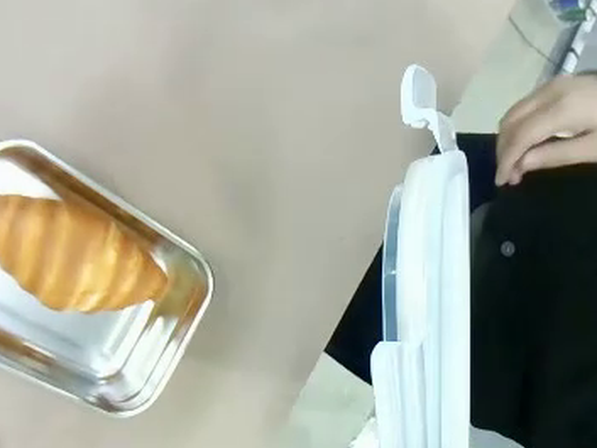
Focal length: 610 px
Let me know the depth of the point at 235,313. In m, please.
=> 0.504 meters
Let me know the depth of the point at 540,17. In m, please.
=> 2.143 meters
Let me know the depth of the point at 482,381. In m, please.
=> 0.577 meters
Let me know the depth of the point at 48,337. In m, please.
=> 0.411 meters
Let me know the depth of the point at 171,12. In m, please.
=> 0.431 meters
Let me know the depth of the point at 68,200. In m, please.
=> 0.384 meters
